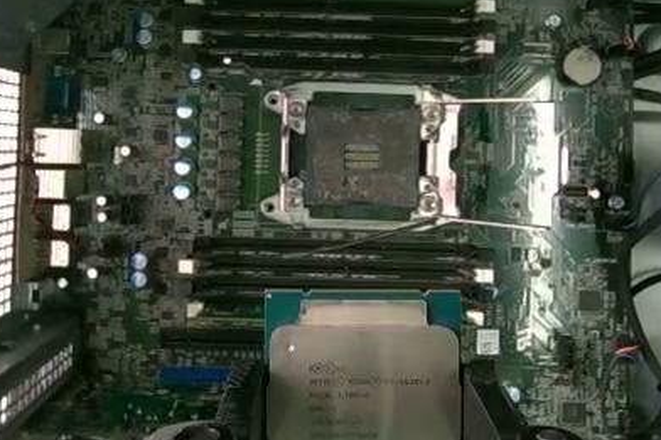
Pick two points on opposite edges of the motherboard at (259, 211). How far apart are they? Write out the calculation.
Physical span ≈ 29.2 cm
Edges: (34, 210), (604, 215)
Span in pixels = √((604 - 34)² + (215 - 210)²) = 570 px
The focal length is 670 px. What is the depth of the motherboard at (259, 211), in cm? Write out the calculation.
Depth = focal length × physical span / span in pixels = 670 × 29.2 / 570 = 34.3 cm
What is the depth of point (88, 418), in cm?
30.8
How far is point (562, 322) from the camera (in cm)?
34.8
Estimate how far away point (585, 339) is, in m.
0.348
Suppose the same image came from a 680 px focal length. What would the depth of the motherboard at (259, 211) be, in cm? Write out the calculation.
Depth = focal length × physical span / span in pixels = 680 × 29.2 / 570 = 34.8 cm
